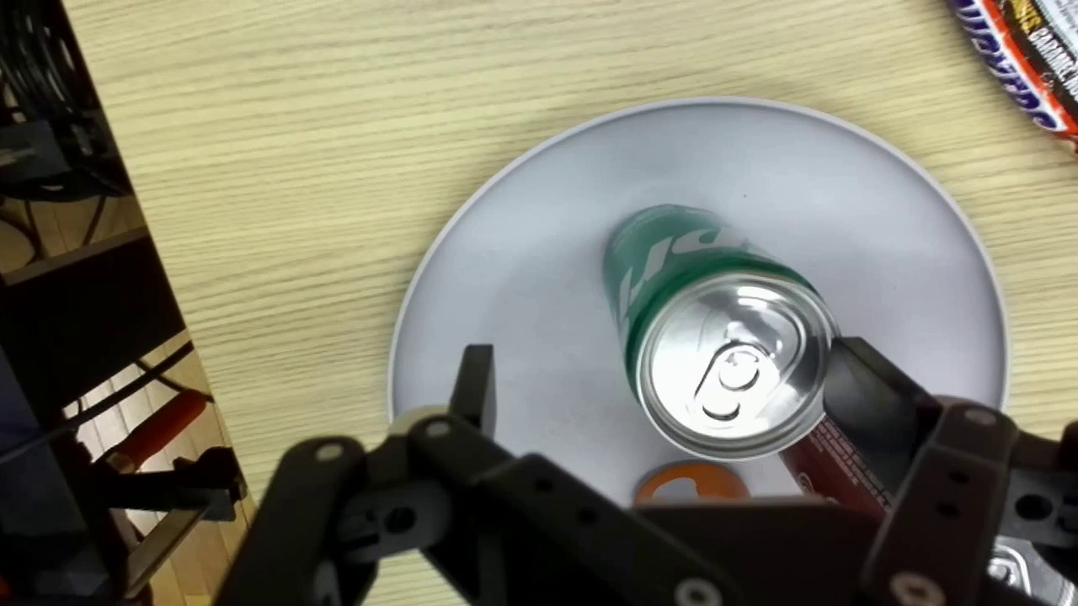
Gust hitting the lid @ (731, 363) on its outward-facing side: would it move left or right in the photo?
left
Is the lid most distant from the left or right edge of the photo?
left
